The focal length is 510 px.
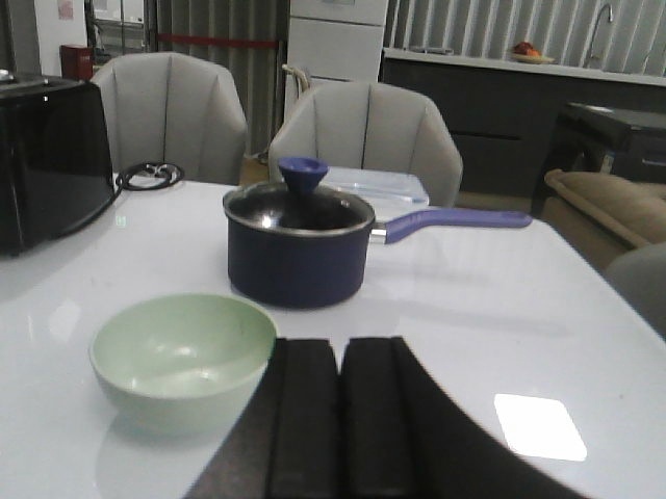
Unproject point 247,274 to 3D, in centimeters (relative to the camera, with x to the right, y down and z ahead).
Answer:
(-9.0, 4.1, 55.7)

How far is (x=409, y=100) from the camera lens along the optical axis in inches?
54.11

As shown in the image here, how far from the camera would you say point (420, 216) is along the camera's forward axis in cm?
62.2

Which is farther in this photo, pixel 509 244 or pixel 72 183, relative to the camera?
pixel 509 244

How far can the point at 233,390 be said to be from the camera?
1.128ft

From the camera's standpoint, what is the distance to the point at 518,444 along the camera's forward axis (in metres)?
0.395

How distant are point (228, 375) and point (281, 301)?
124 millimetres

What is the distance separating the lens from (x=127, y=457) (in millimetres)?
347

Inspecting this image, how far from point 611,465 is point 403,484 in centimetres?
38.6

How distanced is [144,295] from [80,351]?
0.106 metres

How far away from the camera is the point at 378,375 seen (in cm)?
10.3

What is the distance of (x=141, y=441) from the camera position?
0.361 metres

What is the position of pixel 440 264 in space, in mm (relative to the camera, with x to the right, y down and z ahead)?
(151, 37, 699)

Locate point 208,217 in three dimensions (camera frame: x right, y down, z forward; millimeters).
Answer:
(-180, -29, 763)

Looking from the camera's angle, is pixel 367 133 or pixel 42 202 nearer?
pixel 42 202

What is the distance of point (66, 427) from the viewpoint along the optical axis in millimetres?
366

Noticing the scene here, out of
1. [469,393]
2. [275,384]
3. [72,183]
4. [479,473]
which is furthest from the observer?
[72,183]

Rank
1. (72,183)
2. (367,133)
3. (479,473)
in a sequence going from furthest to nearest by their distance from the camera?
(367,133) > (72,183) > (479,473)

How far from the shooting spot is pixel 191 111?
147.6 centimetres

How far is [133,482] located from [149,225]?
441 millimetres

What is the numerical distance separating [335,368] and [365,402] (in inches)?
0.52
